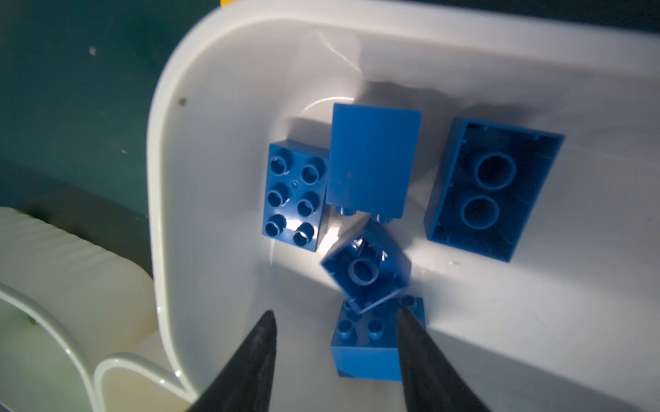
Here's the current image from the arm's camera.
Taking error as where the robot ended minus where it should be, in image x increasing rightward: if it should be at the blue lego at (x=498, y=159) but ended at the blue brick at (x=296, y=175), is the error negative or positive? negative
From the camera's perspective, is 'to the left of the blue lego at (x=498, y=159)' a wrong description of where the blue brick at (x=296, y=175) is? no
